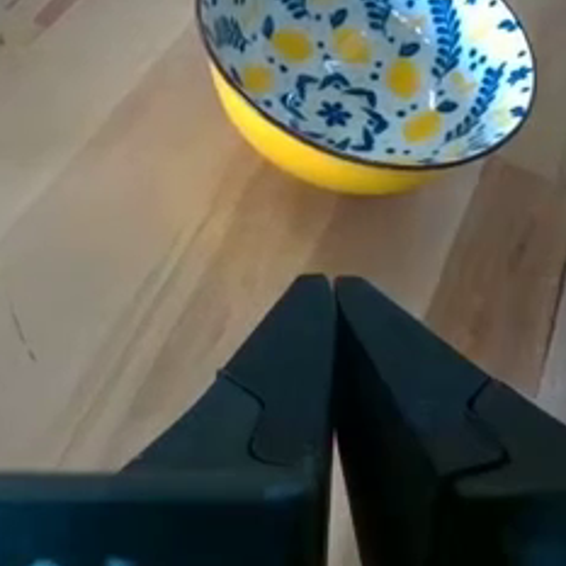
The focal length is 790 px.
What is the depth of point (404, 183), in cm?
24.8
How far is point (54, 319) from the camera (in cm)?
24.1
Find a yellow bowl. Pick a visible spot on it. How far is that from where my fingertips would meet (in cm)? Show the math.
Where the fingertips would meet: at (343, 320), depth ≈ 11.0 cm
Yellow bowl: at (365, 40), depth ≈ 32.0 cm
Ahead = object depth - fingertip depth = 32.0 - 11.0 = 21.0 cm
Right of the fingertips ≈ 2.9 cm
Down from the fingertips ≈ -7.7 cm
Total distance = √(ahead² + right² + down²) = √(21.0² + 2.9² + (-7.7)²) = 22.6 cm
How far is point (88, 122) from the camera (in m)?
0.289
